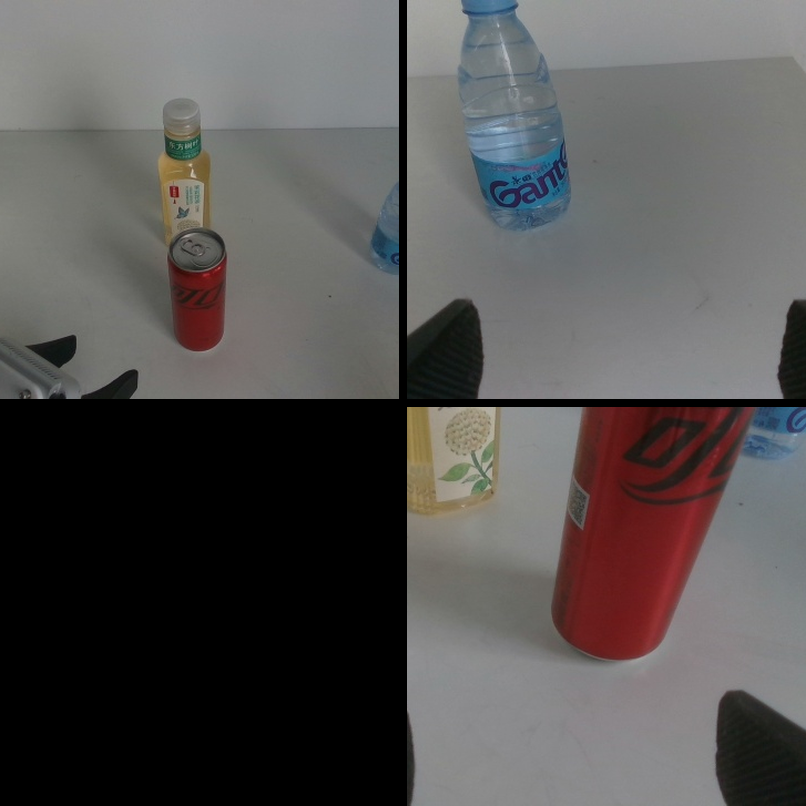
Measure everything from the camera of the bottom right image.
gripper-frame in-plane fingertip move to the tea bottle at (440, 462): Left: 6.6 centimetres, then up: 4.1 centimetres
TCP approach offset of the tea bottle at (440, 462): 19.9 centimetres
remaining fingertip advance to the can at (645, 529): 8.1 centimetres
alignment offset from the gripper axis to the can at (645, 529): Right: 3.1 centimetres, then up: 2.9 centimetres
